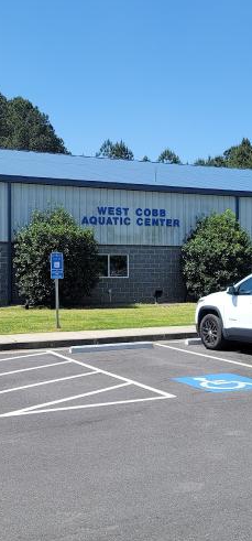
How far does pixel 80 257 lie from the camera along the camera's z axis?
24427 millimetres

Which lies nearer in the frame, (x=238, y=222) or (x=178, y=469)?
(x=178, y=469)

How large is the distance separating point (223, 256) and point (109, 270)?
4.66m

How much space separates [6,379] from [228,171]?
89.1 ft

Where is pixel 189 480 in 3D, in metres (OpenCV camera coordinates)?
(0.50, 1.66, 5.38)

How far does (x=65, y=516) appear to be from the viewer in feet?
15.3

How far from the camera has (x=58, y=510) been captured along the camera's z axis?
4764 millimetres

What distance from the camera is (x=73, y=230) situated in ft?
80.0

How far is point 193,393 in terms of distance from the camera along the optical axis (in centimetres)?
905

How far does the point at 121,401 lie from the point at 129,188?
19.7 meters

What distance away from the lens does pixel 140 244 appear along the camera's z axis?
28.1 metres

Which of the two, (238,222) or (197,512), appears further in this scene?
(238,222)

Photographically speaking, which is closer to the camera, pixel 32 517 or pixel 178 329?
pixel 32 517

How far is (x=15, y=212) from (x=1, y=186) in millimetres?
1093

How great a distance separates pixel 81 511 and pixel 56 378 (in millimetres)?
5664

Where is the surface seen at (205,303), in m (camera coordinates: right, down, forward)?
(1.59, 0.66, 13.55)

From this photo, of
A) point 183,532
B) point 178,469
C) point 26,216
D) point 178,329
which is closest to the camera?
point 183,532

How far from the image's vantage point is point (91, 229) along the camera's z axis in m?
25.5

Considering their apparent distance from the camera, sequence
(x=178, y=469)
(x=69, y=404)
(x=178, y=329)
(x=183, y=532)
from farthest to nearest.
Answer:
(x=178, y=329) → (x=69, y=404) → (x=178, y=469) → (x=183, y=532)

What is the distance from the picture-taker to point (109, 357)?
42.2ft

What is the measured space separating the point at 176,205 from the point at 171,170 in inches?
210

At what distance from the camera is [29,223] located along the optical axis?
25.9 metres

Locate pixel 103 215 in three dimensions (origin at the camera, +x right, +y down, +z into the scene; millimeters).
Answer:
(-893, -2234, 27419)
